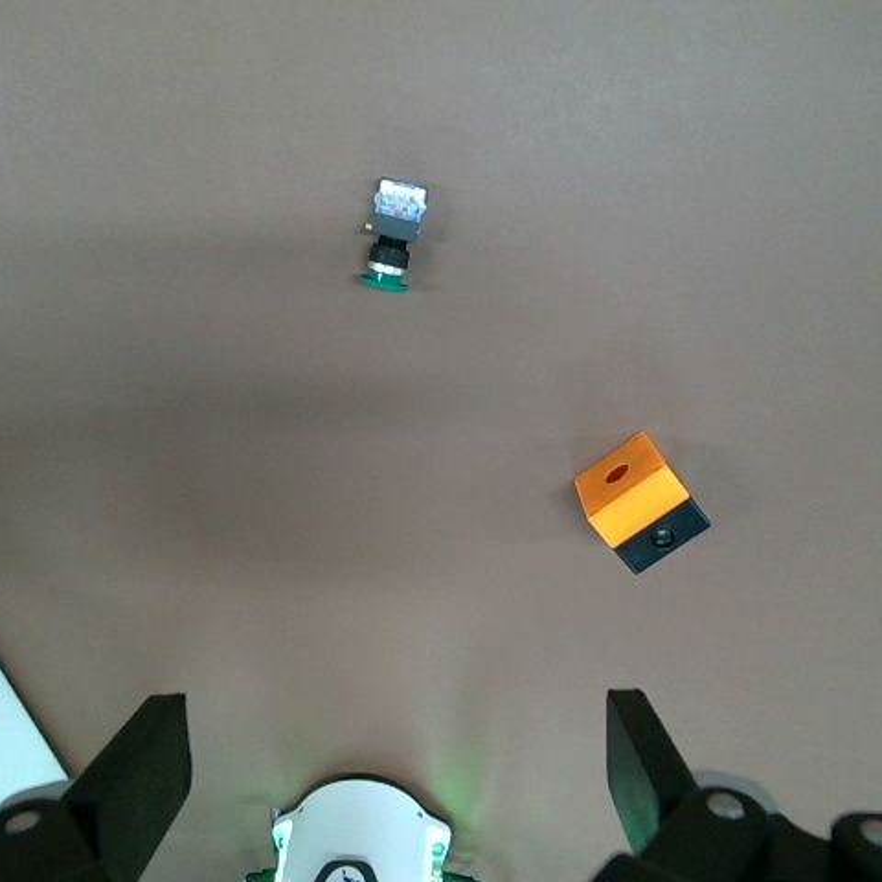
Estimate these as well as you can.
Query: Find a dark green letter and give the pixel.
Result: I can't see the dark green letter here.
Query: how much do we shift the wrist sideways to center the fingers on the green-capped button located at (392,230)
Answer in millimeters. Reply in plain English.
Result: 24 mm left to line up with the green-capped button located at (392,230).
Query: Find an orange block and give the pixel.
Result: (638,500)
